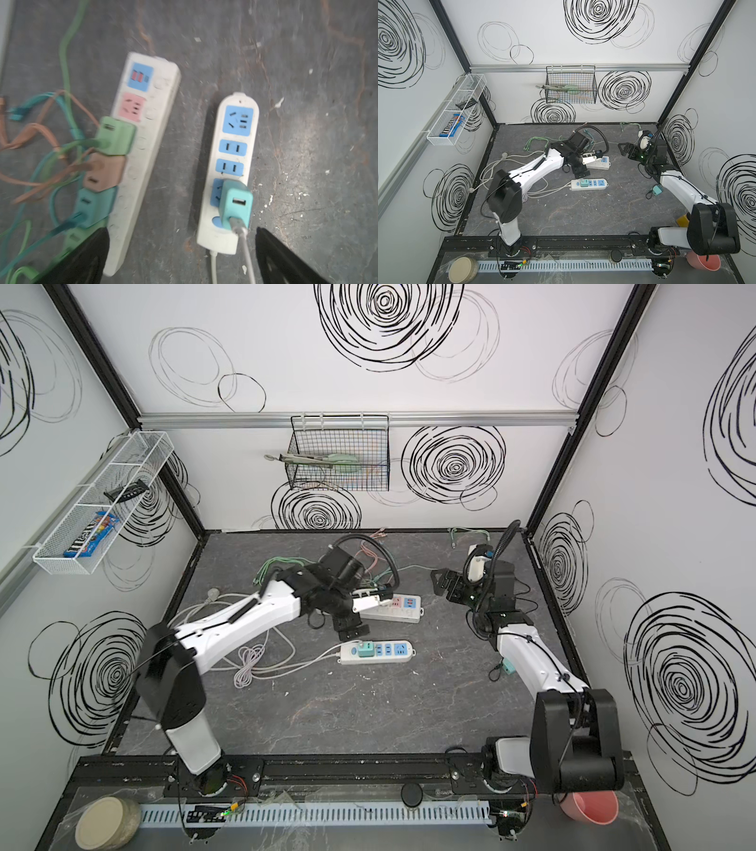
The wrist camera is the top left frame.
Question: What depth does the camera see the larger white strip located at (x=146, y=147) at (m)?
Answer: 0.222 metres.

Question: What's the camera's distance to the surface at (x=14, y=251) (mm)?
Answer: 281 millimetres.

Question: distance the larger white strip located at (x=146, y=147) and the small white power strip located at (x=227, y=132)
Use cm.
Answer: 11.2 centimetres.

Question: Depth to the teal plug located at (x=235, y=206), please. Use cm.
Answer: 15.7 centimetres.

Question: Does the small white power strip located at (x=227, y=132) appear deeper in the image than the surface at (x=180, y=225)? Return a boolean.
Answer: False

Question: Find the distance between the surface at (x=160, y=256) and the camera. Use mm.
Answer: 241 millimetres.

